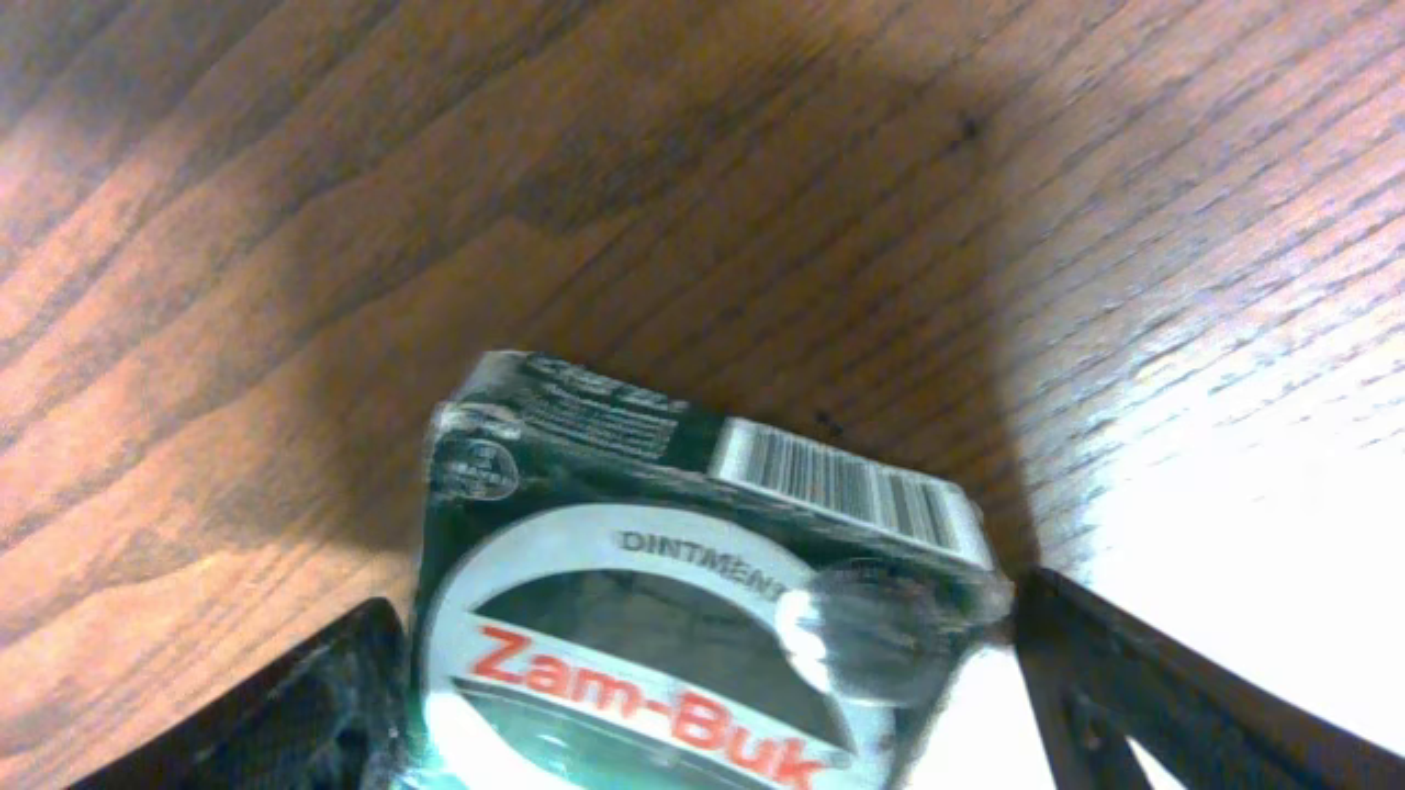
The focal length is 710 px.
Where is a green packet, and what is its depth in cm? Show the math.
Location: (714, 591)
Endpoints: (420, 566), (1008, 604)
Apparent size = sqrt((1008 - 420)^2 + (604 - 566)^2) = 589 px
Actual size: about 6.6 cm
Distance from the camera = focal length * actual size / apparent size = 710 * 6.6 / 589 = 8.0 cm
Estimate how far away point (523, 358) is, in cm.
9.5
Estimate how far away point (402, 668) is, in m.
0.086
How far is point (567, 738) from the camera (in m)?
0.085
